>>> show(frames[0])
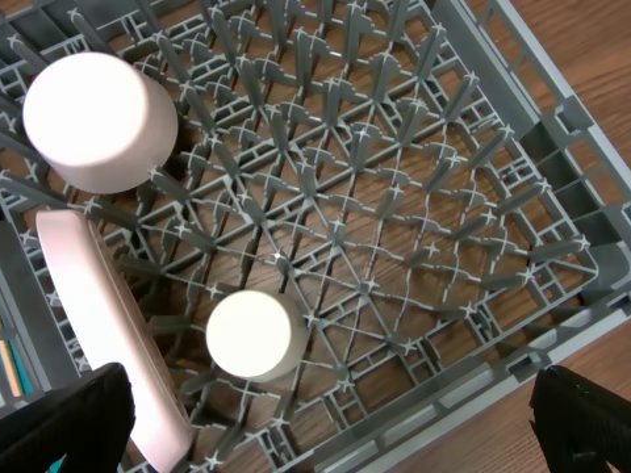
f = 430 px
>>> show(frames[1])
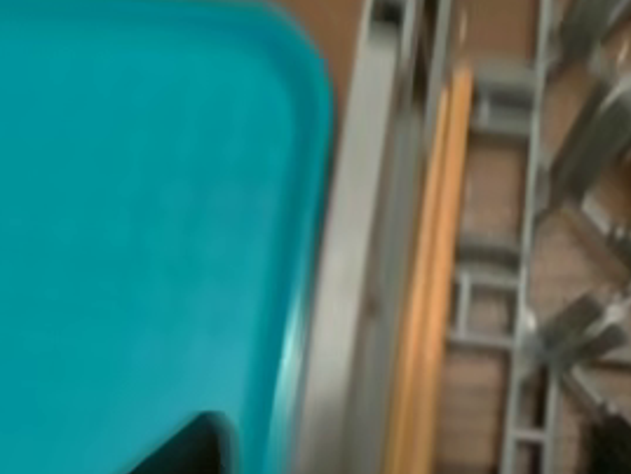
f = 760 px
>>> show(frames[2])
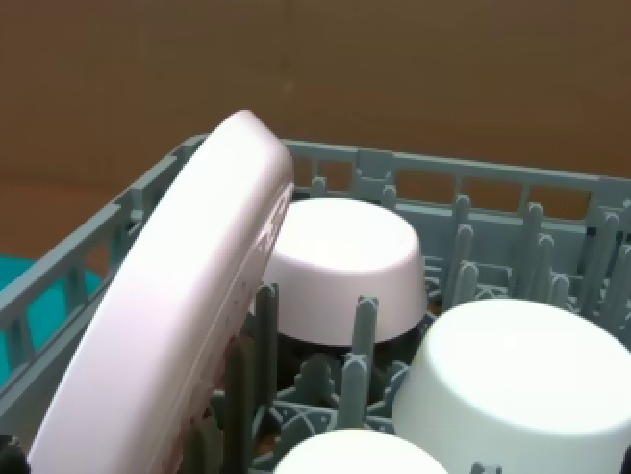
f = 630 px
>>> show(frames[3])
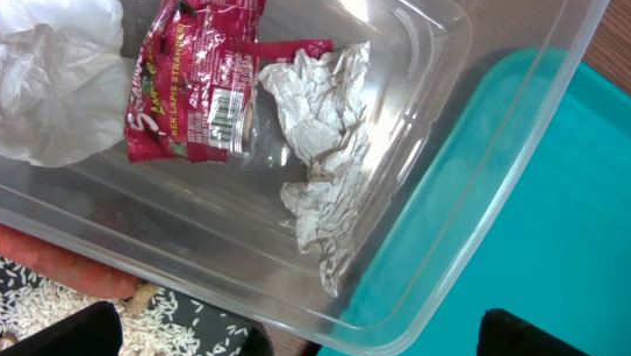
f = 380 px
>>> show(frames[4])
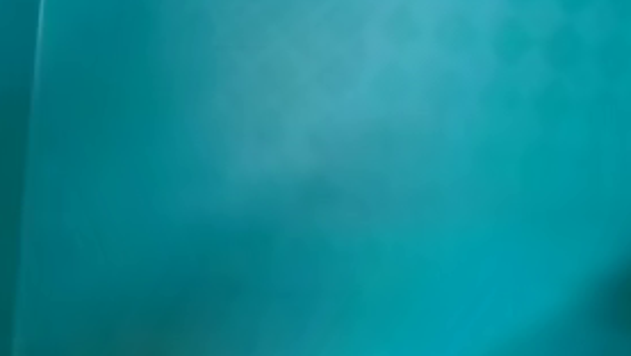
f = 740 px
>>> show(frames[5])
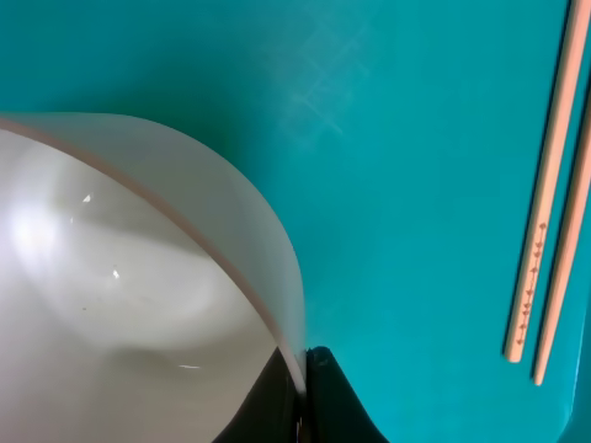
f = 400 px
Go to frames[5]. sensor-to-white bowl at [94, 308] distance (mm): 153
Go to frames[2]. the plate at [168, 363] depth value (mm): 138
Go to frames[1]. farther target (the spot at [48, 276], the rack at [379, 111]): spot at [48, 276]
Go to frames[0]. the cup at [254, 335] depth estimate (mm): 290
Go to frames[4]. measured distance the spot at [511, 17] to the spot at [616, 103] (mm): 45
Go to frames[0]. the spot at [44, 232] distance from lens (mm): 253
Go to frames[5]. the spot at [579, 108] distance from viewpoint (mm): 174
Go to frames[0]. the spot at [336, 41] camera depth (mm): 442
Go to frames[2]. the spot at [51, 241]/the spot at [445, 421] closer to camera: spot at [445, 421]
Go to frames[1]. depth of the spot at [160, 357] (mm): 260
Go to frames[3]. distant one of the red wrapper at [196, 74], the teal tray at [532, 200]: teal tray
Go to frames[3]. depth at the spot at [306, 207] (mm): 201
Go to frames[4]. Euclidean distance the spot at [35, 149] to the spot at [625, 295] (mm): 201
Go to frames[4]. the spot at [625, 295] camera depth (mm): 263
